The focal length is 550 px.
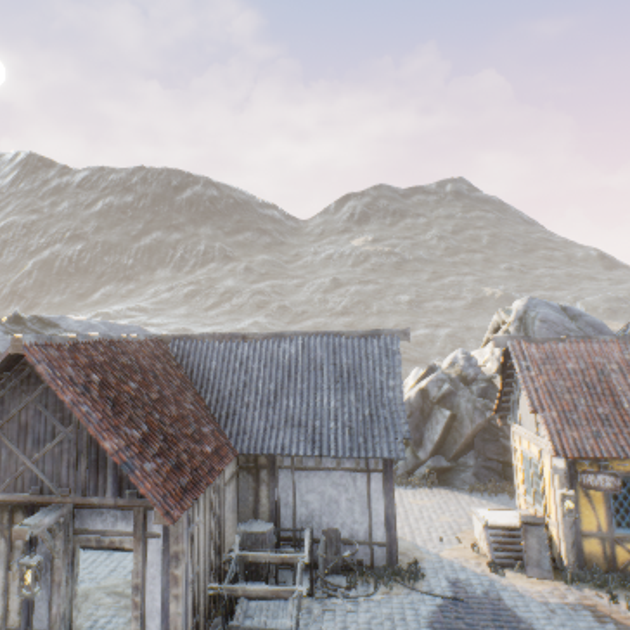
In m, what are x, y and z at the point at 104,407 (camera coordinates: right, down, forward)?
(-4.07, 1.75, 10.54)

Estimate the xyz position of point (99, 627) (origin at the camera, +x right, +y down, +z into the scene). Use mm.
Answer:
(-4623, 6502, 12239)

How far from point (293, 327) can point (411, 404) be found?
154 ft

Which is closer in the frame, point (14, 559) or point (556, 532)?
point (14, 559)

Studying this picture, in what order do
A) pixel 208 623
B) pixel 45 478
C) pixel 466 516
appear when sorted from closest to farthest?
pixel 45 478
pixel 208 623
pixel 466 516

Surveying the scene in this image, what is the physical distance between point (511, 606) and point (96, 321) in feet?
85.6

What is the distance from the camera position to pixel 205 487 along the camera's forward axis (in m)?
11.5

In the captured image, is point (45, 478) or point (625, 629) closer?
point (45, 478)

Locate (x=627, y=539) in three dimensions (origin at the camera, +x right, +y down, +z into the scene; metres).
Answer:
(7.54, 5.37, 15.59)

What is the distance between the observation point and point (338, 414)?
51.2 feet

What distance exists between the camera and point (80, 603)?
13.2 m

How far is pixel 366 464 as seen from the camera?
1565 cm

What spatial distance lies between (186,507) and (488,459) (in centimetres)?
1689

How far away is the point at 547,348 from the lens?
17597 millimetres

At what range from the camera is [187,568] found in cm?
1079

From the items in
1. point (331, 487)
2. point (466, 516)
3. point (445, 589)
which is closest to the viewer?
point (445, 589)

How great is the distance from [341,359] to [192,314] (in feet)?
207

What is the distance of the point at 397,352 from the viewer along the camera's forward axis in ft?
55.0

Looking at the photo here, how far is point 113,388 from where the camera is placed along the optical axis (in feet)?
38.2

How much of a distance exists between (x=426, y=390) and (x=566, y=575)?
1121 cm

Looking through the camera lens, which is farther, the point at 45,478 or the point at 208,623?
the point at 208,623

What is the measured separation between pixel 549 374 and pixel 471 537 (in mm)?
5436

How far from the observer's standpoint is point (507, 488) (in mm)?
22831
